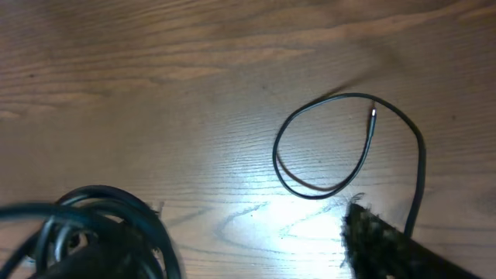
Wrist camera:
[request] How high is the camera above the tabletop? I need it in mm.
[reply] 304 mm.
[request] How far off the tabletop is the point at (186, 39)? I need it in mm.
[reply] 0 mm.
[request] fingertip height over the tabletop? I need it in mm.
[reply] 223 mm.
